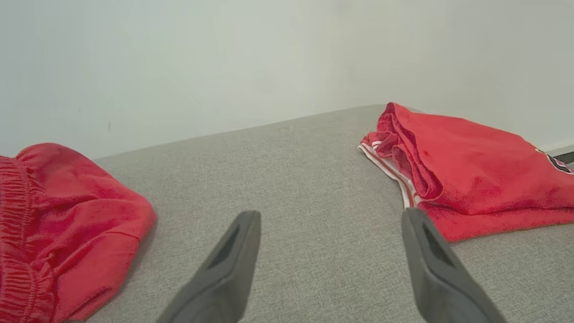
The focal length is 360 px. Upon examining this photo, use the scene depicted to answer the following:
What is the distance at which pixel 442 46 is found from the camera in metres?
0.72

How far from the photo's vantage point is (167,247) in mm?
285

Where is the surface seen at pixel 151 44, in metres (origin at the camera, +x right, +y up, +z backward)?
(-0.217, 0.188, -0.646)

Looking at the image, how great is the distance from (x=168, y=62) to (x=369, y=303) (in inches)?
22.37

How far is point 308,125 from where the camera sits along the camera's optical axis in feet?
1.67

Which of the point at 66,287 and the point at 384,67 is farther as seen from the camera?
the point at 384,67

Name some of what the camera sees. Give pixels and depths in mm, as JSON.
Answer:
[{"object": "garment", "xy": [24, 227], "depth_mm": 256}]

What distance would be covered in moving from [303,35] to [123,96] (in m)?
0.33

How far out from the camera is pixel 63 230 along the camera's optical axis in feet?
0.91

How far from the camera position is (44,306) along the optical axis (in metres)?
0.22

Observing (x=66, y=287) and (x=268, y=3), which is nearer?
(x=66, y=287)

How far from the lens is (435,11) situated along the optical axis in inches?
27.07

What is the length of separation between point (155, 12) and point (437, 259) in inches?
25.63

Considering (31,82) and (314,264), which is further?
(31,82)

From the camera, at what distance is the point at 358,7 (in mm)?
668

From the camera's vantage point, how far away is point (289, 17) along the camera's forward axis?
0.66 m

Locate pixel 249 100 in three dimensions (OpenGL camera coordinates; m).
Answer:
(-0.067, 0.113, -0.704)

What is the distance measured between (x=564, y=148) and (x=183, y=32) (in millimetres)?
961
